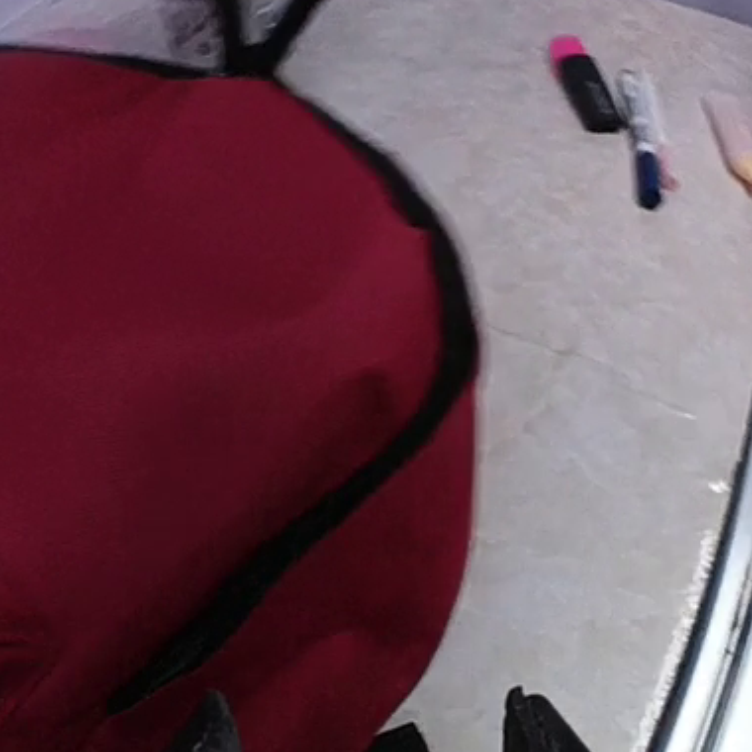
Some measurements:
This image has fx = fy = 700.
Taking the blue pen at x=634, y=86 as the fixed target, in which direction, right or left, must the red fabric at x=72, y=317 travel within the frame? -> right
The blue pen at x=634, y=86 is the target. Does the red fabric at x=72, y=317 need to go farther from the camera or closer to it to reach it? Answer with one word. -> farther
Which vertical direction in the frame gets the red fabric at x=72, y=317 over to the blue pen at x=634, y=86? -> up
